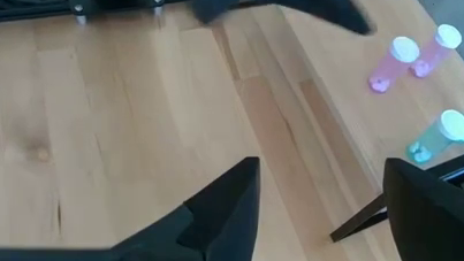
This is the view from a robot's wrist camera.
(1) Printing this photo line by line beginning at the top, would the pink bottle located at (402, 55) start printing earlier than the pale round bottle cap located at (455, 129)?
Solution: yes
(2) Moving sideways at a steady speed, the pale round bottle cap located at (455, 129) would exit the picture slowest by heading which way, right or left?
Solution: left
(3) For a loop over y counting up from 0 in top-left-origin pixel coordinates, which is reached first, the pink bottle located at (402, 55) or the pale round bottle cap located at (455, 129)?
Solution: the pink bottle
